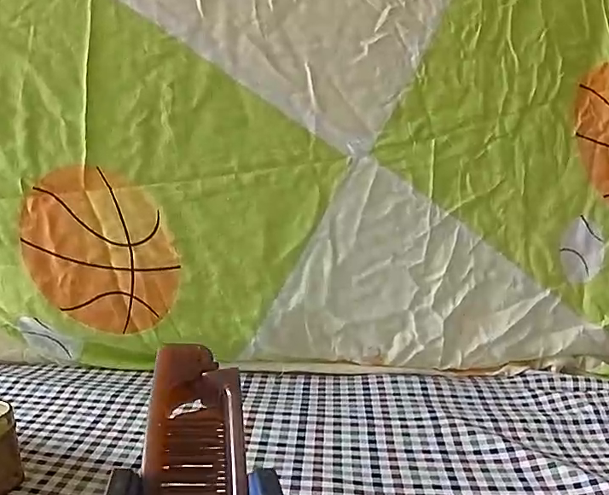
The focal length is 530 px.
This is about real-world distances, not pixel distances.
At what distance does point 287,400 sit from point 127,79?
12.69 inches

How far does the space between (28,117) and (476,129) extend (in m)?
0.419

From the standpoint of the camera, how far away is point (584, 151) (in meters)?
0.495

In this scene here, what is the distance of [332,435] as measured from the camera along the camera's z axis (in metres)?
0.384

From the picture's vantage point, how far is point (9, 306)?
459mm

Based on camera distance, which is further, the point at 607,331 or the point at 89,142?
the point at 607,331

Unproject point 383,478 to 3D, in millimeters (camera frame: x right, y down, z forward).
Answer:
(58, 150, 325)

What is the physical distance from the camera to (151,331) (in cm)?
47.0

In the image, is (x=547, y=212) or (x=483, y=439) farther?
(x=547, y=212)

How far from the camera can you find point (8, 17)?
0.420 meters

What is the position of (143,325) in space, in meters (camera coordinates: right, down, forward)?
(-0.149, 0.071, 0.468)

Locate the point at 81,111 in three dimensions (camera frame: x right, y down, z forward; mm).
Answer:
(-195, -132, 439)

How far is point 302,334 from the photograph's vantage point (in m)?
0.489

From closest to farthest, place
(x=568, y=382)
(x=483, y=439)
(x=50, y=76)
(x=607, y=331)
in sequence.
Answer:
(x=483, y=439), (x=50, y=76), (x=568, y=382), (x=607, y=331)

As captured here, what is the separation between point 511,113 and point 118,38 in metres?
0.376

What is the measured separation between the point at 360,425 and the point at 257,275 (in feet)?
0.533

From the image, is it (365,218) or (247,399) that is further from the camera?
(365,218)

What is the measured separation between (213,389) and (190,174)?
14.00 inches

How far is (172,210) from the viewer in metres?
0.459

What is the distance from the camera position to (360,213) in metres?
0.479

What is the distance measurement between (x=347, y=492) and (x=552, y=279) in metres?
0.328

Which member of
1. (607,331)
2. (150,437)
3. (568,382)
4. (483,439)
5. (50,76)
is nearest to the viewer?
(150,437)

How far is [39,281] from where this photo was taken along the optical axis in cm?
44.9
